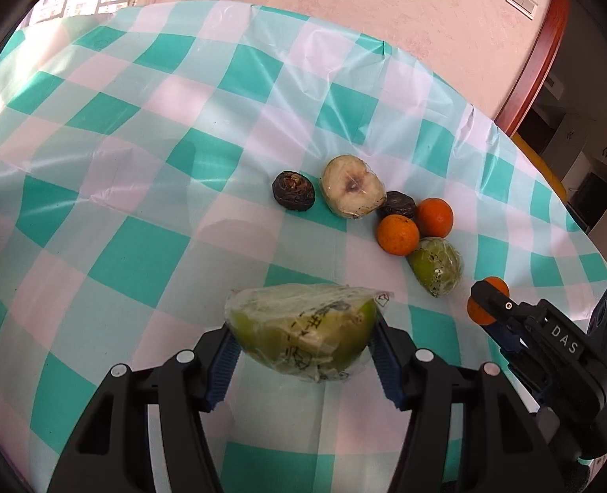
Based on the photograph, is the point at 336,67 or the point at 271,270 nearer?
the point at 271,270

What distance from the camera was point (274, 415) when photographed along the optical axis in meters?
0.102

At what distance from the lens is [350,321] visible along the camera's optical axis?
0.077 m

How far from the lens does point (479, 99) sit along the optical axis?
1.379 ft

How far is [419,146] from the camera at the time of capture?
0.766ft

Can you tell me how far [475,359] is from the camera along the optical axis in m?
0.164

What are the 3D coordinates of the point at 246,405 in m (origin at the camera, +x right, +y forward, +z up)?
(-0.029, 0.101, -0.080)

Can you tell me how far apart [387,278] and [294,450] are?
0.485 ft

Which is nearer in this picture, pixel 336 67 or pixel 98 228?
pixel 98 228

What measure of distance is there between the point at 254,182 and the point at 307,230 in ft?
0.215

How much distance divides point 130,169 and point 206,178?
0.068 metres

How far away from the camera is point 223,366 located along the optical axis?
2.99 inches

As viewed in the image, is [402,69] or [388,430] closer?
[388,430]

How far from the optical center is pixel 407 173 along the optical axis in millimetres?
244

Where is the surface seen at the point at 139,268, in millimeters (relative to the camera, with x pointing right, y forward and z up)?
(-103, 128, -14)

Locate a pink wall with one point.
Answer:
(406, 25)

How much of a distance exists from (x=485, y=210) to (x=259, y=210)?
276 mm

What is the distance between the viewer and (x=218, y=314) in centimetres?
13.0
